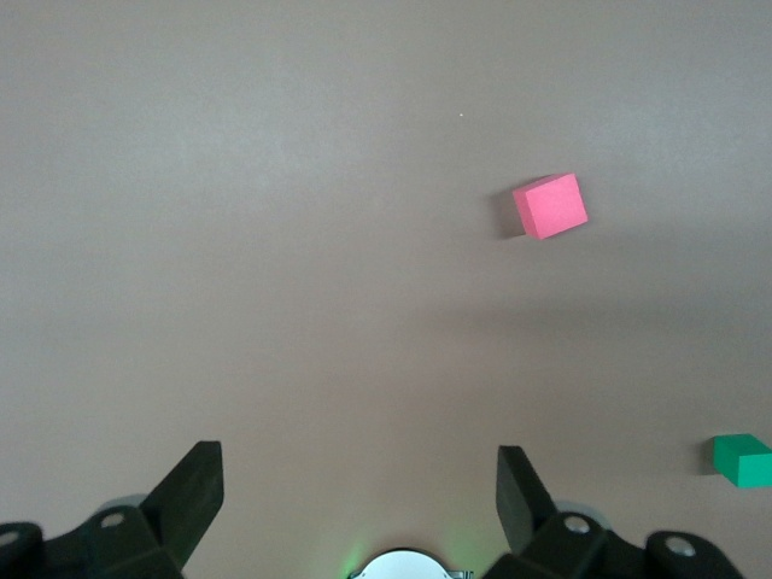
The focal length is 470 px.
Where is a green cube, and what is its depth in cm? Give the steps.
Location: (744, 458)
Edges: (741, 434), (741, 487)
Apparent size = 487 - 434 = 53 px
True size ~ 7.2 cm
Distance from the camera = focal length * true size / apparent size = 470 * 7.2 / 53 = 63.8 cm
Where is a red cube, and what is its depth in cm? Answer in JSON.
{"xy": [551, 205], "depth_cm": 53.7}
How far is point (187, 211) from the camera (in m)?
0.607
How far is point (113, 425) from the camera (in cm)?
68.0
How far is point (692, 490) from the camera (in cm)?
68.3
